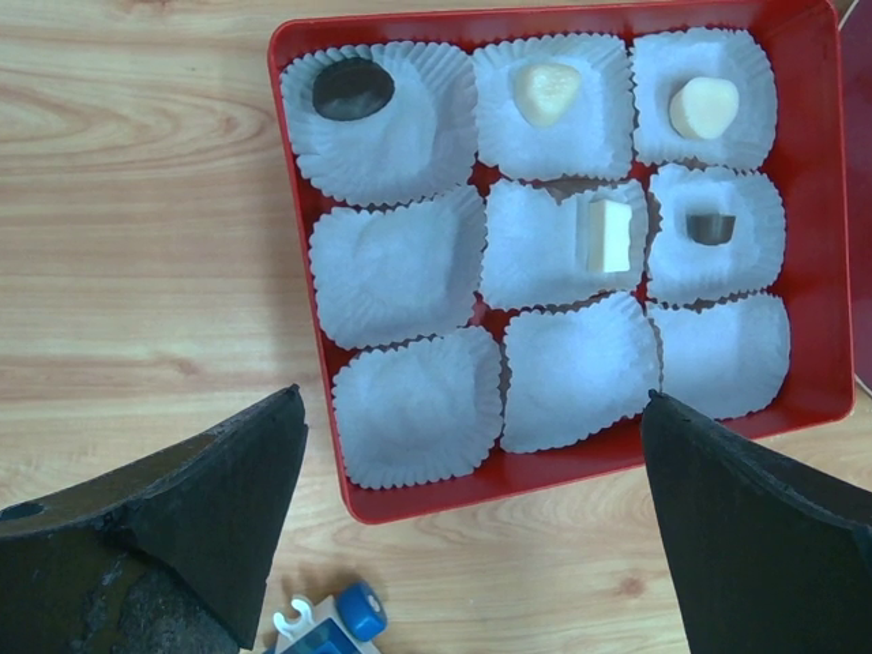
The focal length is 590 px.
**which way sideways does the red tray at (805, 191) need to go in the picture to line up with the gripper? Answer in JSON.**
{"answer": "left"}

**Considering only the image's vertical axis, to reach the chocolate at (353, 89), which way does the red tray at (805, 191) need to move? Answer in JSON.**
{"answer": "up"}

**In the camera image, which side of the hand is the chocolate at (353, 89) on: right or left? Answer in JSON.**
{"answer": "left"}

**Quick check: if the gripper pushes 41 cm straight ahead, do the fingertips stop short of the chocolate at (353, 89)? Answer in JSON.**
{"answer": false}

